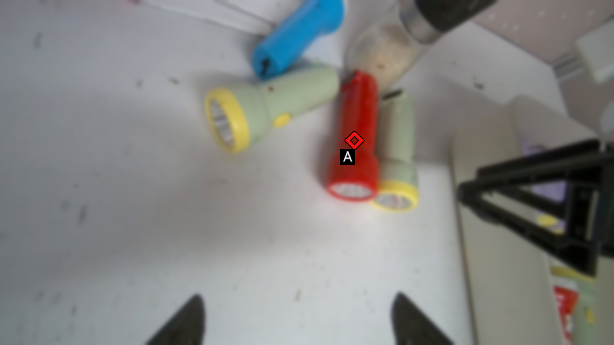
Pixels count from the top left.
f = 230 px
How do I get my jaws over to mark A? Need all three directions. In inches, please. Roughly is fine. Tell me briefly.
2 inches right, 1 inch up and 5 inches forward in the gripper frame.
